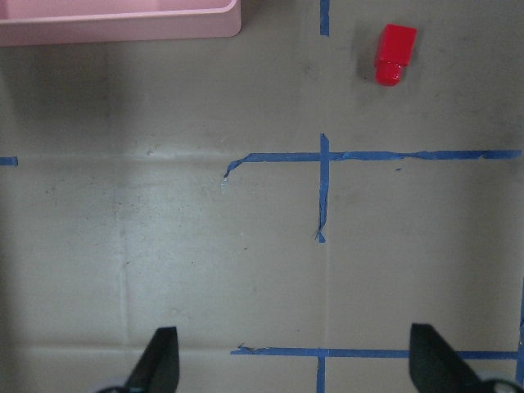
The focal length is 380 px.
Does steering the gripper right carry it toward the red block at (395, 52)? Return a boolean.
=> true
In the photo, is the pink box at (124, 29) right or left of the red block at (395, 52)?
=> left
